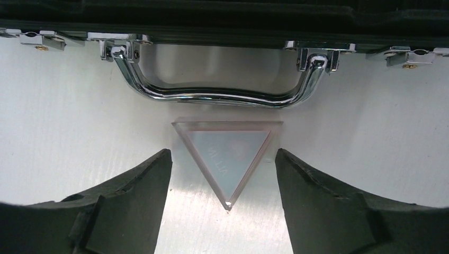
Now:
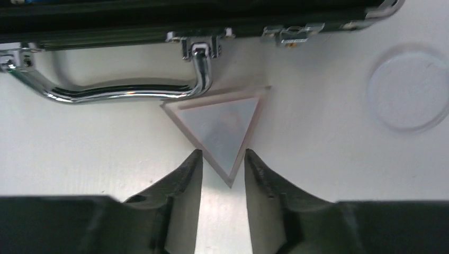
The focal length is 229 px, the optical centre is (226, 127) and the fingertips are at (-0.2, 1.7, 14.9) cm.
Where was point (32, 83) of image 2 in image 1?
[132, 74]
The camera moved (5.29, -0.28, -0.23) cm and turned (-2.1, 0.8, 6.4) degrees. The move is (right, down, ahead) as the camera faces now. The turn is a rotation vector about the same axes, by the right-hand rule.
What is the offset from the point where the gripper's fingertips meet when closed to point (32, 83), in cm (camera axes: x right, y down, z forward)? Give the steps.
Same point in image 1: (132, 74)
Lens distortion: small
Without the rotation = (132, 74) rotated by (2.1, -0.8, -6.4) degrees = (122, 76)
Shift in x = 122 - 32 = 90 px
Pixels from centre = 122 - 226 = -104 px
Depth = (focal length * move right - pixels from centre * move ahead) / shift = (229 * 5.29 - (-104) * (-0.23)) / 90 = (1211.41 - 23.92) / 90 = 1187.49 / 90 = 13.2 cm
Right of the camera = (x - centre x) * depth / focal length = (32 - 226) * 13.2 / 229 = -11.2 cm
Down from the camera = (y - centre y) * depth / focal length = (83 - 127) * 13.2 / 229 = -2.5 cm
Offset = (right, down, depth) - fingertips = (-11.2, -2.5, 13.2) - (-0.2, 1.7, 14.9) = (-11.0, -4.2, -1.7) cm
Would closing now pinch that exact spot? no
